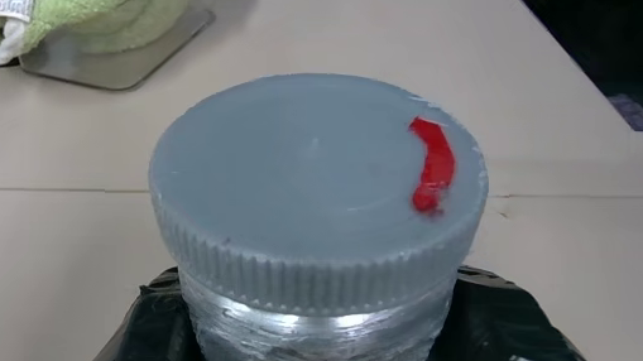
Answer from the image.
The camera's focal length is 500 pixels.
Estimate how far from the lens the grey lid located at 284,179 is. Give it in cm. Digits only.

6.2

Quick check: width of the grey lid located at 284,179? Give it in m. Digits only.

0.040

